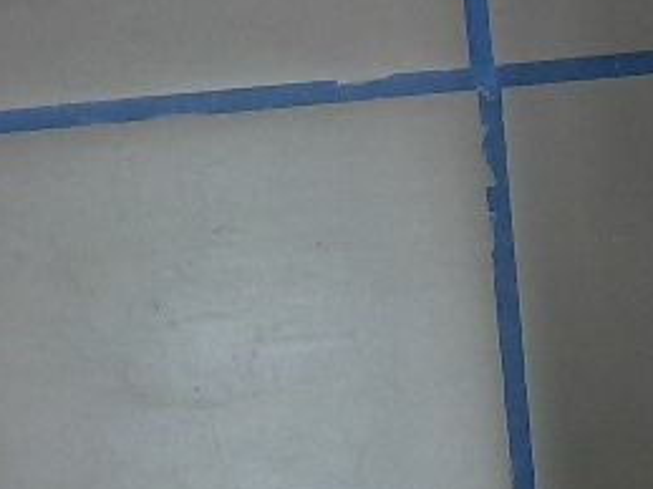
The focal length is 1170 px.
Prompt: Checking: how far is the surface at <346, 376> from the surface at <326, 356>?
Response: ~12 millimeters

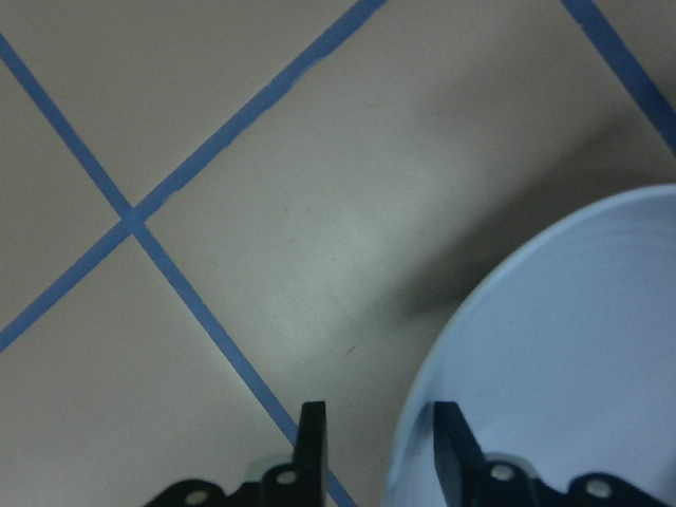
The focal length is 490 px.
Prompt: Checking: how far is the surface at <69, 172> from the surface at <543, 114>?
Response: ~250 millimeters

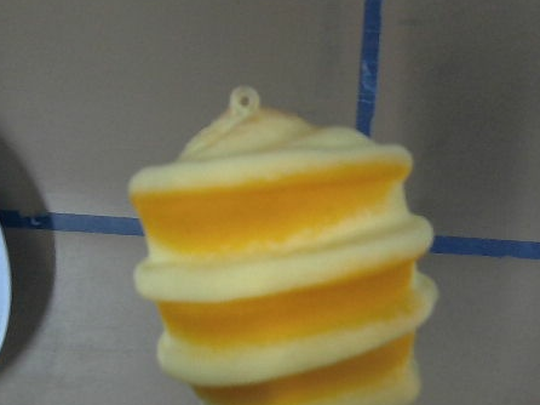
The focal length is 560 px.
Prompt: Checking: how far is the surface at <469, 268> from the surface at <132, 240>?
Response: ~194 millimeters

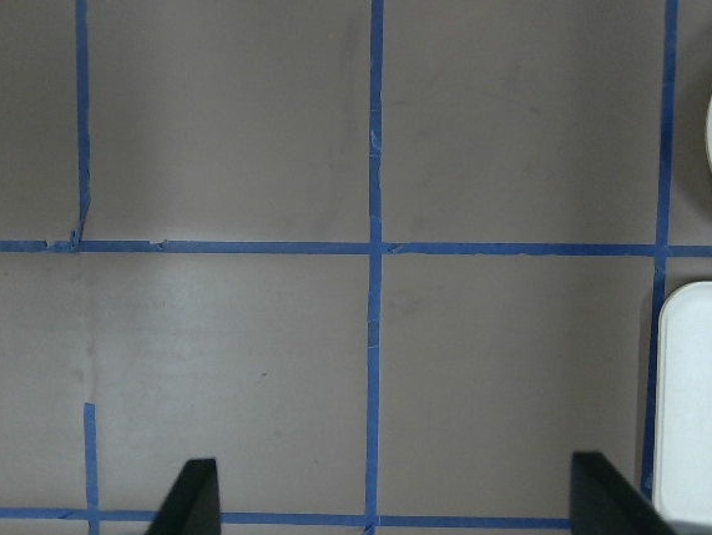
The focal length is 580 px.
Prompt: Checking: how far is the surface at <171, 54> from the surface at <114, 197>?
Response: ~129 millimeters

